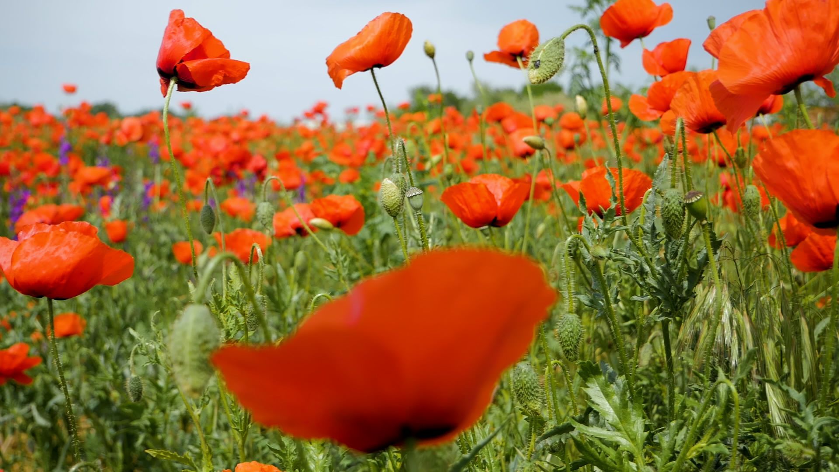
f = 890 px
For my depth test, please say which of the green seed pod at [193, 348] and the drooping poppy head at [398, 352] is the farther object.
the green seed pod
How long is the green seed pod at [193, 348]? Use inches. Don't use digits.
one inch
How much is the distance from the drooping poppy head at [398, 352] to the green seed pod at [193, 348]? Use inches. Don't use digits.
three inches
